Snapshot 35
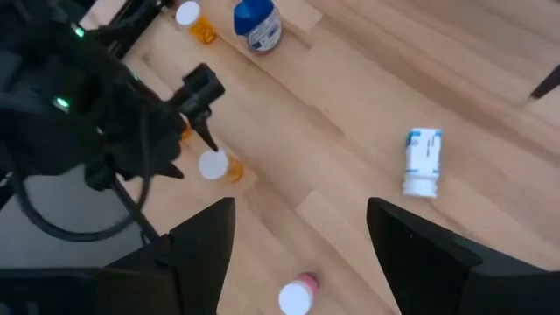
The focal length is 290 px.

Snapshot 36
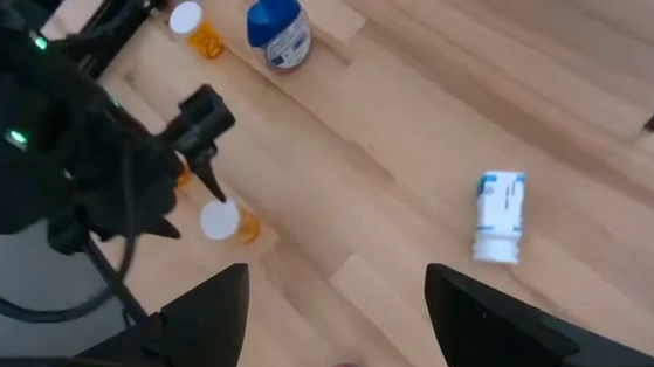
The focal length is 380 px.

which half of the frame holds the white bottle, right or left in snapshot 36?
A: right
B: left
A
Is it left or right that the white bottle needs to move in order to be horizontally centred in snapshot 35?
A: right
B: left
B
